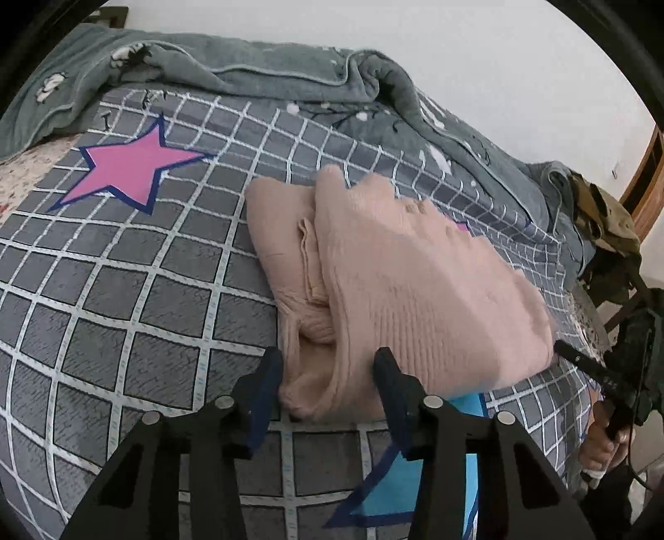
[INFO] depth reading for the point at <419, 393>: 0.082 m
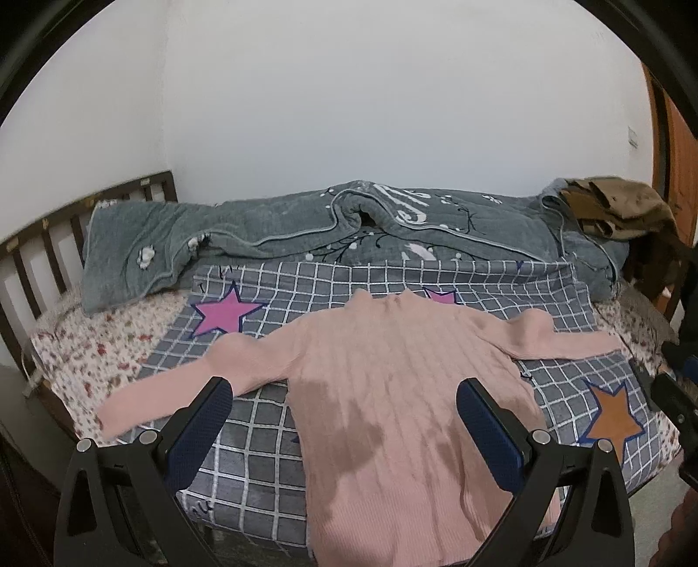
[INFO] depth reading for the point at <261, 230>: 0.660 m
